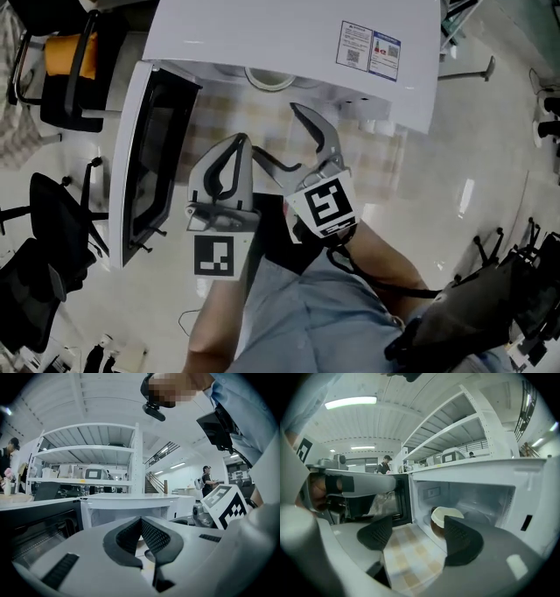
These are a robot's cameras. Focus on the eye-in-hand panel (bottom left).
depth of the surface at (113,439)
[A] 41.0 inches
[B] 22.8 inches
A
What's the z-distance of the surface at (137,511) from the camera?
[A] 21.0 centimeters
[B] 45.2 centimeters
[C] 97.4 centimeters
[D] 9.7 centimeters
B
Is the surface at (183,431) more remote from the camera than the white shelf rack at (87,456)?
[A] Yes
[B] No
A
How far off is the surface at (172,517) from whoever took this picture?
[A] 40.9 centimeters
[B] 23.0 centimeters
B
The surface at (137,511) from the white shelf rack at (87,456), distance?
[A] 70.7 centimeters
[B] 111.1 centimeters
B
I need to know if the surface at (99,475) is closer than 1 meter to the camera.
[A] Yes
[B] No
A
